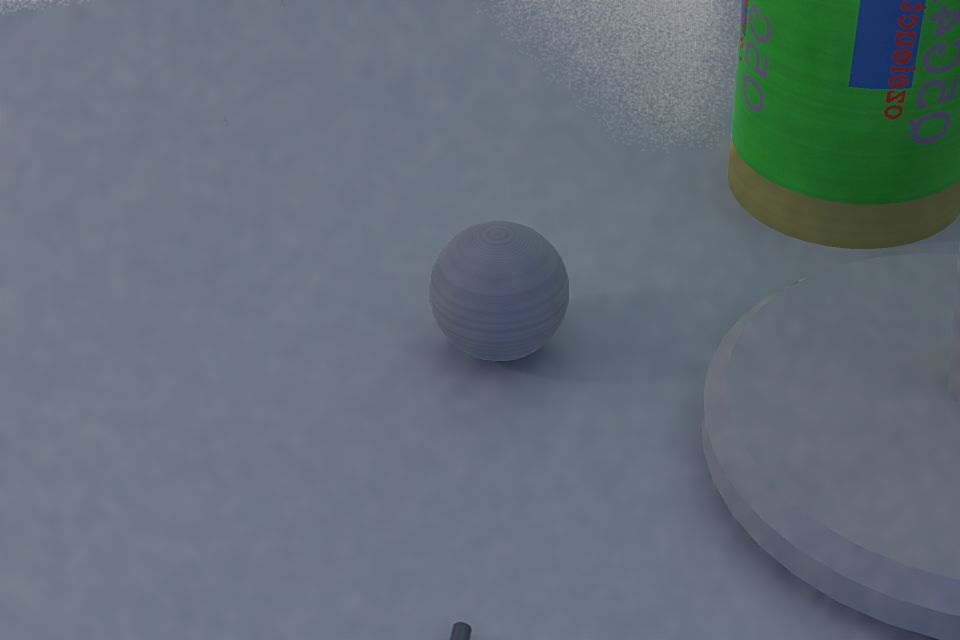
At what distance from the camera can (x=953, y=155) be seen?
416 mm

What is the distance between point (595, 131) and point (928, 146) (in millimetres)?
111

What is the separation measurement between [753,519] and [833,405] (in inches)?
1.43

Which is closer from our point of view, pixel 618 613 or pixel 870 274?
pixel 618 613

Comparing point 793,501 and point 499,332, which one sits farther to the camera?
point 499,332

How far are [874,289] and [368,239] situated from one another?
143 millimetres

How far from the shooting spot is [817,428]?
13.51 inches

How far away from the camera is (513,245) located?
1.225ft

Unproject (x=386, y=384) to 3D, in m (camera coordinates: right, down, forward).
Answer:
(-0.024, 0.016, 0.387)

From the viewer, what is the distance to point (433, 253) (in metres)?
0.431

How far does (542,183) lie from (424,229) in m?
0.042

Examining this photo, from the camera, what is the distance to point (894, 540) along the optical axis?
0.316 metres

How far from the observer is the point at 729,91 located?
1.634 feet

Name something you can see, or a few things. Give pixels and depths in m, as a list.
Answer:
- ball (499, 290): 0.369 m

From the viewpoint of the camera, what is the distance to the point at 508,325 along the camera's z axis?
14.63 inches

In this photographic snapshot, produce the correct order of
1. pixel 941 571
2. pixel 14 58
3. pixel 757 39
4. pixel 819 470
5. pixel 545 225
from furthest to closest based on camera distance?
pixel 14 58, pixel 545 225, pixel 757 39, pixel 819 470, pixel 941 571

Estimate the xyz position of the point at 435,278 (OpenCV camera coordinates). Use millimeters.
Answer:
(-11, -10, 380)

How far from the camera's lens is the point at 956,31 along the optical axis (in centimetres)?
38.9
